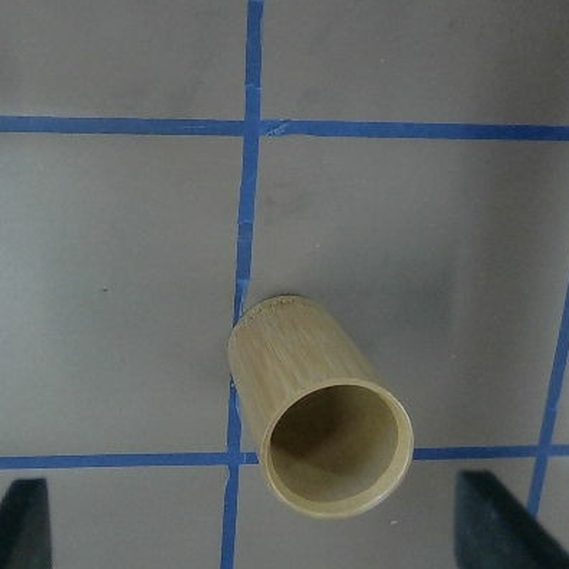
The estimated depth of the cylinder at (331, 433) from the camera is 41.4 centimetres.
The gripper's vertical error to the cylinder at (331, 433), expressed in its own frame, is 8.1 centimetres down.
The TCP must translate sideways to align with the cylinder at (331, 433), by 7.0 centimetres right.
